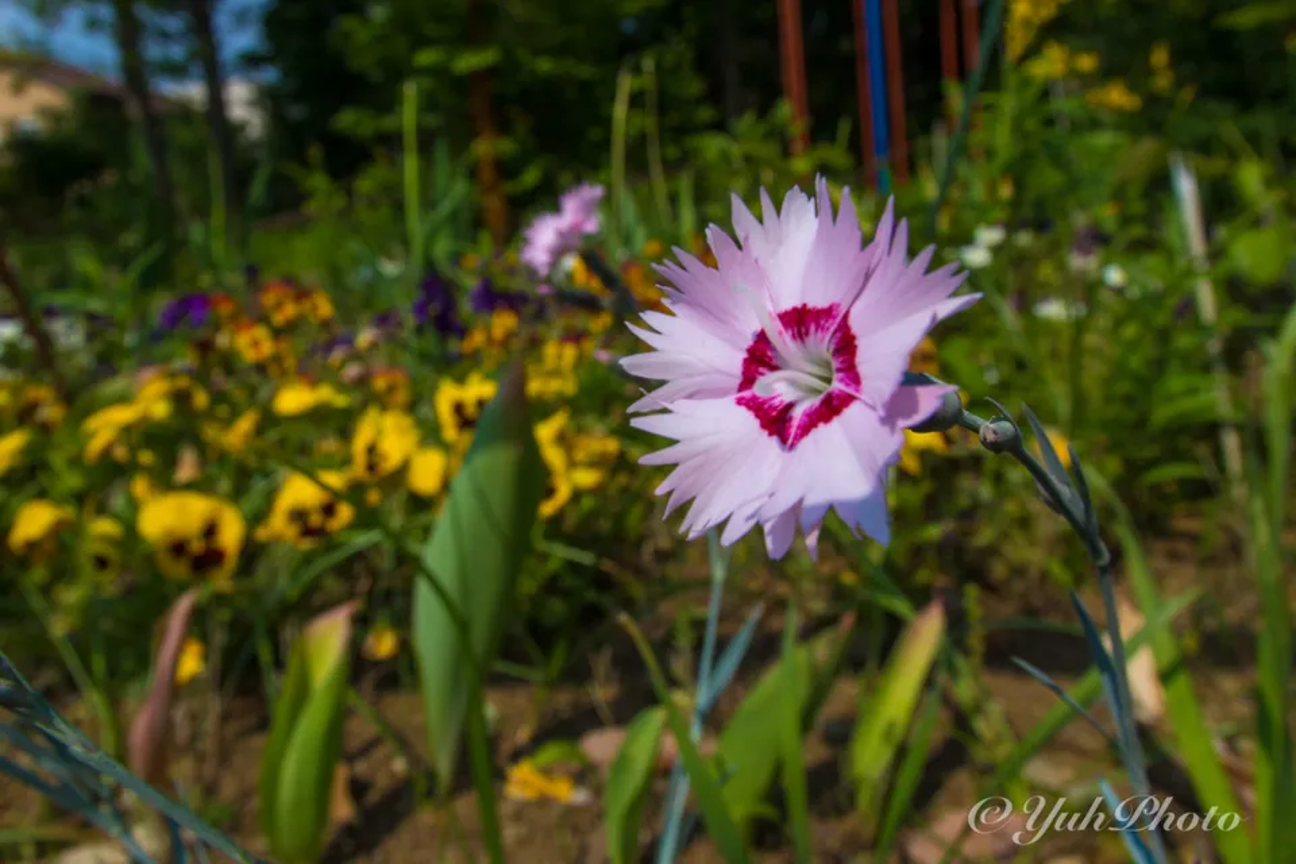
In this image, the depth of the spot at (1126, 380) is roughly seventy-two centimetres.
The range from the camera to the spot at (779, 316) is twenty-eight centimetres.
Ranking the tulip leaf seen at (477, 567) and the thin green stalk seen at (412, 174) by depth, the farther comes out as the thin green stalk.
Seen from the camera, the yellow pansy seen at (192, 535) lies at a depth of fifty-six centimetres.
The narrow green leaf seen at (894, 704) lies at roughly forty-eight centimetres from the camera.
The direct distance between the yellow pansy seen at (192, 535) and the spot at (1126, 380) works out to forty-nine centimetres.
